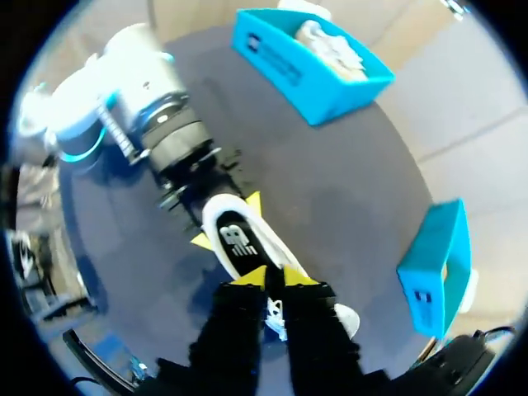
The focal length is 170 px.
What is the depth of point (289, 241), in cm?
29.7
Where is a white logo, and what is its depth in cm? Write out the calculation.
Location: (233, 235)
Endpoints: (228, 226), (246, 255)
Span in pixels = sqrt((246 - 228)**2 + (255 - 226)**2) = 34 px
Actual span ~ 4.8 cm
Depth = focal length * actual span / span in pixels = 170 * 4.8 / 34 = 24.0 cm
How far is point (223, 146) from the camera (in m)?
0.299
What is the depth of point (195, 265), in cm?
25.2
